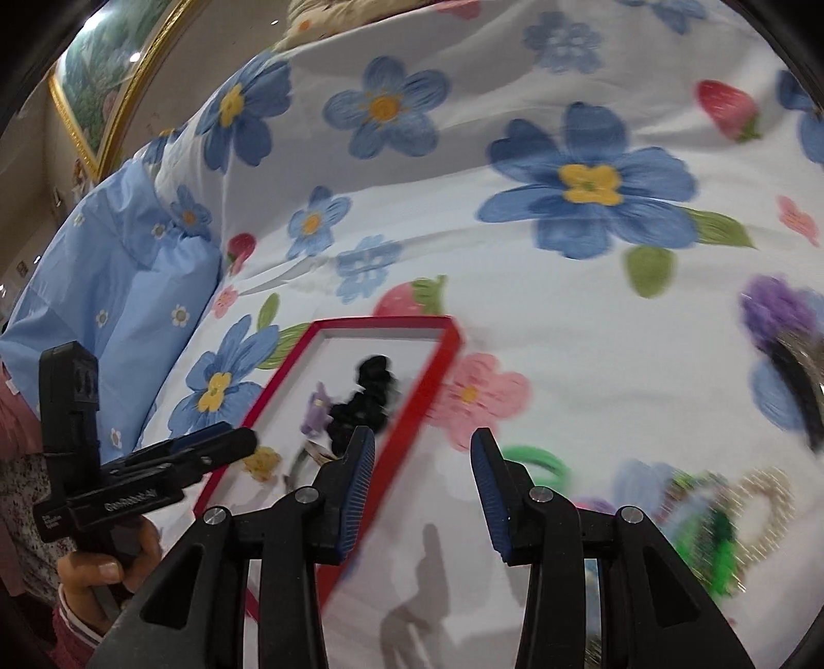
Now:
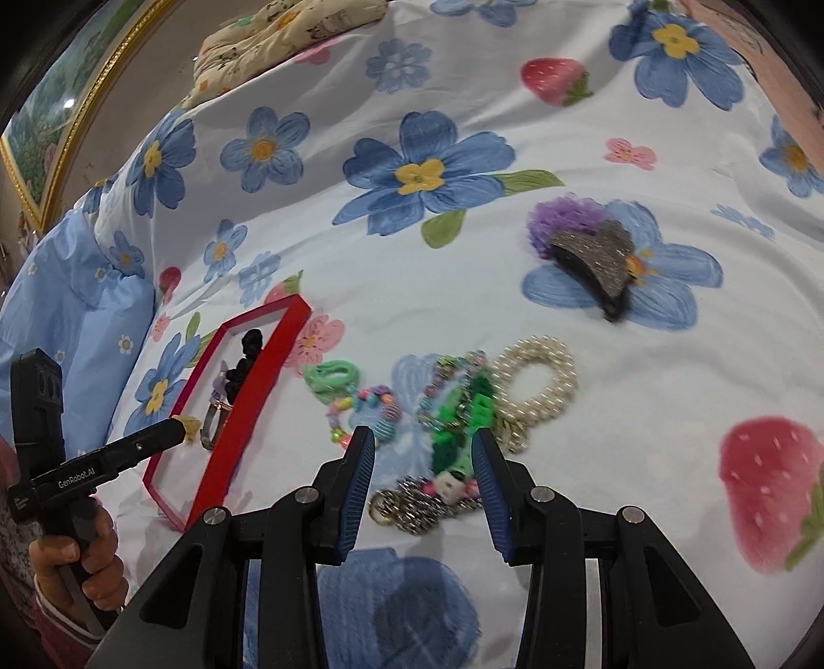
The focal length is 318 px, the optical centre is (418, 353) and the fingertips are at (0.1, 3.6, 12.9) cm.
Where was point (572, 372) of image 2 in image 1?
[791, 515]
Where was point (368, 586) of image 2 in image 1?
out of view
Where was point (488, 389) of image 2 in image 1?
[730, 531]
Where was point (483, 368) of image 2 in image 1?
[723, 500]
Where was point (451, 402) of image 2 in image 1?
[688, 537]
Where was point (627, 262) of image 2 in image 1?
out of view
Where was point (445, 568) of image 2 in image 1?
out of view
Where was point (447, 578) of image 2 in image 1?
out of view
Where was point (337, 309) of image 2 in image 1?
[511, 352]
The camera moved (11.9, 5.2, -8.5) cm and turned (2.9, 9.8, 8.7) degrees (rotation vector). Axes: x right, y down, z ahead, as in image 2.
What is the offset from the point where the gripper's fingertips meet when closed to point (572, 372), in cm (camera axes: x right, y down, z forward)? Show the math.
Match in image 1: (791, 515)
Lens distortion: too large to triangulate
Estimated depth ≈ 17.7 cm
Right of the camera ≈ 9.4 cm
Down from the camera ≈ 1.2 cm
Offset = (right, down, depth) - fingertips = (9.4, 1.2, 17.7) - (0.1, 3.6, 12.9) = (9.3, -2.4, 4.8) cm
Between the fingers? no
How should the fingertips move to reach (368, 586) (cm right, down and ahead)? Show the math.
Match in image 1: out of view, so can't triangulate
Estimated depth ≈ 13.0 cm
Right of the camera ≈ -2.6 cm
Down from the camera ≈ 12.0 cm
Offset = (right, down, depth) - fingertips = (-2.6, 12.0, 13.0) - (0.1, 3.6, 12.9) = (-2.7, 8.4, 0.1) cm
Between the fingers? no
